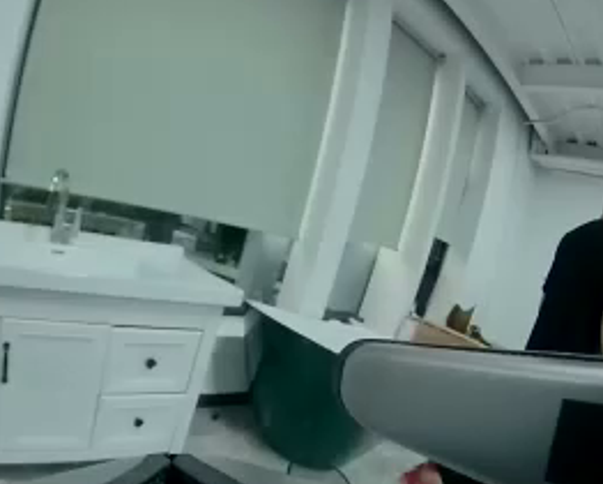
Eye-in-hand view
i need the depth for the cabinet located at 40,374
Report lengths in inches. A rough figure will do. About 27 in from the camera.
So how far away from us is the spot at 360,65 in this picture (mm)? 1970 mm or so.
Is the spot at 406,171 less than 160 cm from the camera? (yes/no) No.
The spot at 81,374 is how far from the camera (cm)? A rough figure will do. I'd estimate 77 cm.
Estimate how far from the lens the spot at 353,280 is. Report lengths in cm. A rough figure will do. Roughly 280 cm from the viewpoint.
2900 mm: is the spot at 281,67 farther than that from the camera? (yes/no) No.
